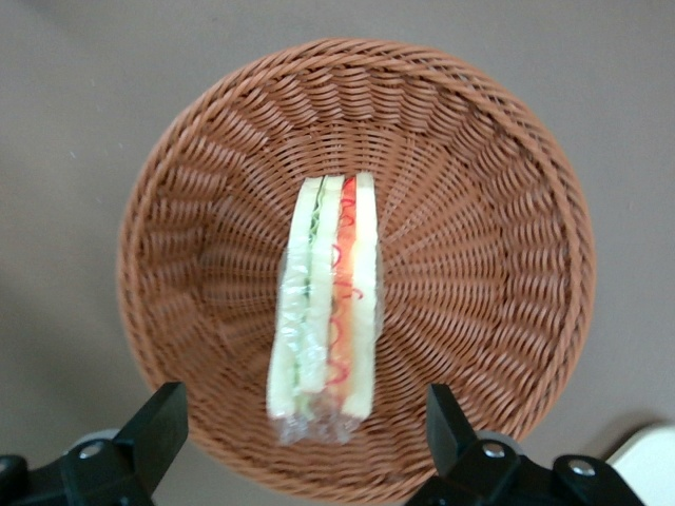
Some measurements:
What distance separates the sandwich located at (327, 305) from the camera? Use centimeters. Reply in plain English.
Its depth is about 20.8 cm.
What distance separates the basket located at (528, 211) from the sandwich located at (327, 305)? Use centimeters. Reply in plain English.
Roughly 14.5 cm.
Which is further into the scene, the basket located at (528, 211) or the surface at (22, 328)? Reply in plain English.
The surface at (22, 328) is further away.
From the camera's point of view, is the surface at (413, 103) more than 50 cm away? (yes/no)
No
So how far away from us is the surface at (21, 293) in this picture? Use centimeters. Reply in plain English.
Roughly 30.9 cm from the viewpoint.
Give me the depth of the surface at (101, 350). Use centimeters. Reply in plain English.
I'd say 31.6 cm.
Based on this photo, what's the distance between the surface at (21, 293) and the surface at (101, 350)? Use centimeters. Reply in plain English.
Approximately 7.3 cm.
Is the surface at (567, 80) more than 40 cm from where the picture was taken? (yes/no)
No
